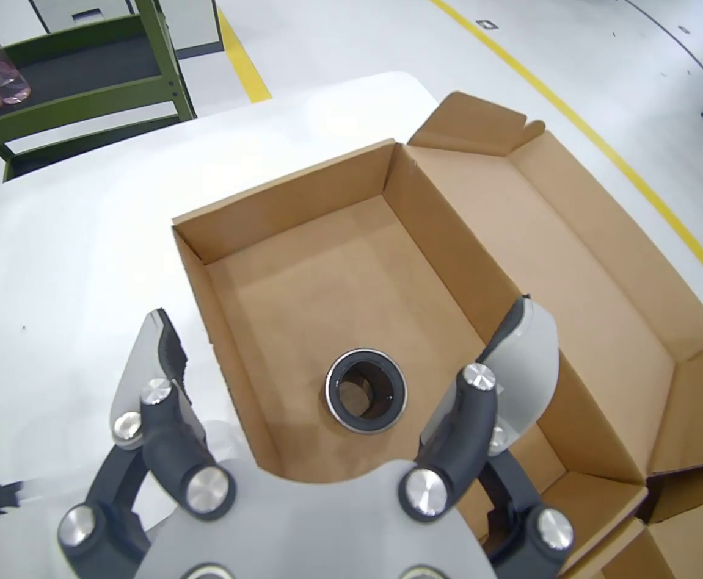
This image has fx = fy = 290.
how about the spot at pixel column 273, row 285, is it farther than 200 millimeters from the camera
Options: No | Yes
Yes
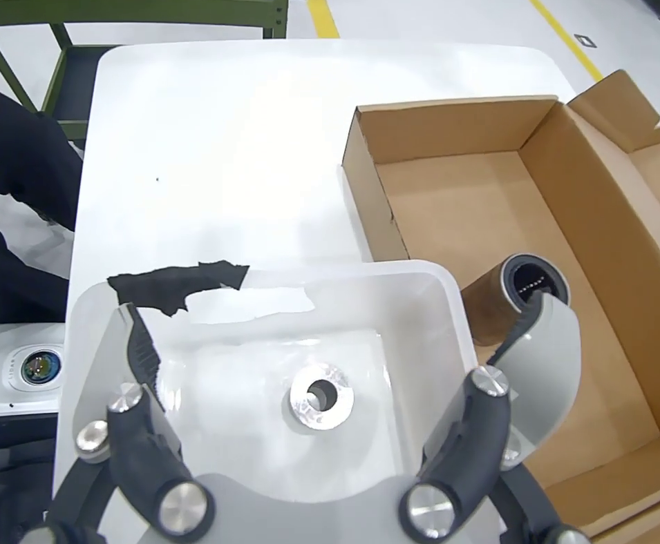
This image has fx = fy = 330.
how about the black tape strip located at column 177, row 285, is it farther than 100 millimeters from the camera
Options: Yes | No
Yes
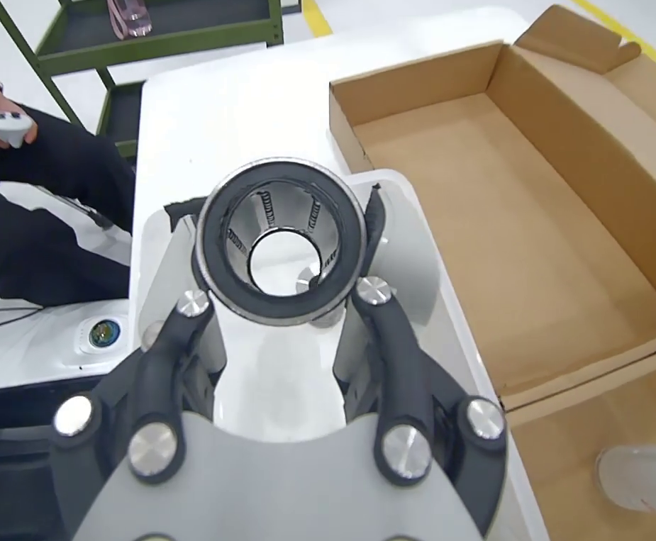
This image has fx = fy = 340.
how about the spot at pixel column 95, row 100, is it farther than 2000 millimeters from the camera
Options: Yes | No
No
